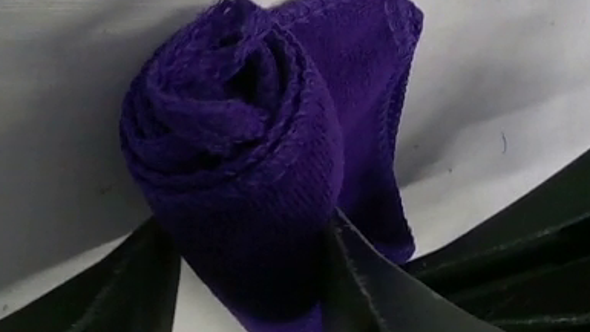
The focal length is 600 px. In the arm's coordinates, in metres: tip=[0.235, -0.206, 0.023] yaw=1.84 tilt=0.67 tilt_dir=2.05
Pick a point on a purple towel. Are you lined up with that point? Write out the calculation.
Purple towel: pixel (261, 120)
Spot straight below the gripper: (249, 212)
Error right in the picture ≈ -0.003 m
Error up in the picture ≈ 0.038 m
Picture right, in the arm's axes = (cos(yaw), sin(yaw)) = (cos(1.84), sin(1.84)) = (-0.266, 0.964)
Picture up, in the arm's axes = (-sin(yaw), cos(yaw)) = (-0.964, -0.266)
Move = error right × picture right + error up × picture up = -0.003 × (-0.266, 0.964) + 0.038 × (-0.964, -0.266) = (-0.036, -0.013) m
New position = tip + move = (0.235, -0.206) + (-0.036, -0.013) = (0.199, -0.219) m
Distance to move = √((-0.036)² + (-0.013)²) = 0.038 m
Lined up (within 0.02 m)? 0.038 ≥ 0.02, so no
